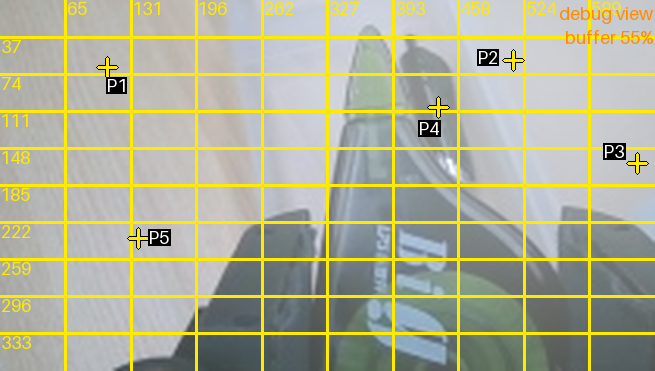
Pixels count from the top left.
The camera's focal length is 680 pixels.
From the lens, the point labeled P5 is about 21.3 cm away.
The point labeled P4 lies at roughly 21.1 cm from the camera.
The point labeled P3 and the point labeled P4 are 6.4 cm apart.
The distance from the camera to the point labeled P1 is 25.0 cm.
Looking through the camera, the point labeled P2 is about 23.0 cm away.
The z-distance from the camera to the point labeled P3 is 20.4 cm.
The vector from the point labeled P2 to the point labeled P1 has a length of 14.3 cm.
